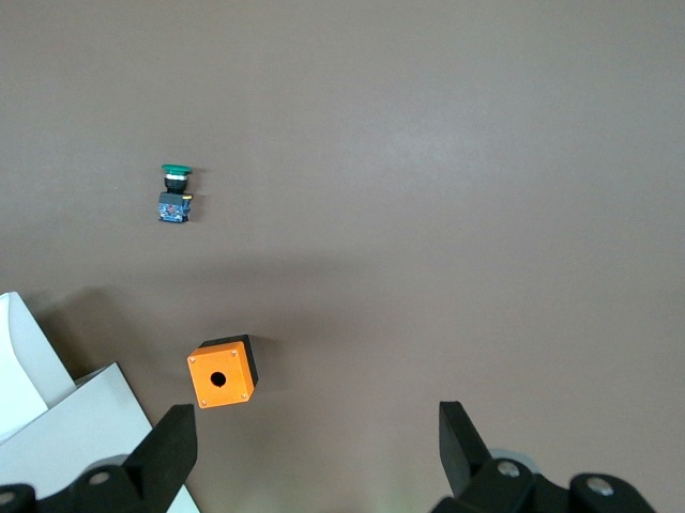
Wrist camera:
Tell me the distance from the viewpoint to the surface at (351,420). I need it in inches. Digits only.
25.3

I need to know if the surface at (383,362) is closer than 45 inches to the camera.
Yes

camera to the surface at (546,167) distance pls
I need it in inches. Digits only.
22.7

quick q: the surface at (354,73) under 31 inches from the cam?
Yes

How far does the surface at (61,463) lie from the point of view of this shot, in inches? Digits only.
18.6

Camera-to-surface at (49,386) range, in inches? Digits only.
20.4

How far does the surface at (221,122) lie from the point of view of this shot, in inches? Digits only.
22.7

